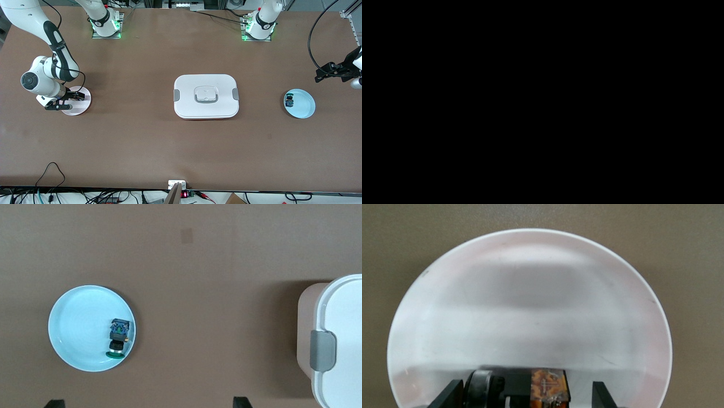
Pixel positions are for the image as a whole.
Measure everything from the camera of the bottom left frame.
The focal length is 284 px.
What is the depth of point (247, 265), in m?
0.58
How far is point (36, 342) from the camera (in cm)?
61.6
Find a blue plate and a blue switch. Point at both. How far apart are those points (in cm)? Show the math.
Blue plate: pixel (80, 329), depth ≈ 60.6 cm
Blue switch: pixel (119, 337), depth ≈ 57.6 cm
Gap in the image plane ≈ 9.1 cm
Depth gap = 60.6 - 57.6 = 3.0 cm
Distance = √(gap in the image plane² + depth gap²) = √(9.1² + 3.0²) = 9.6 cm
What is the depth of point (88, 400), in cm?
62.7
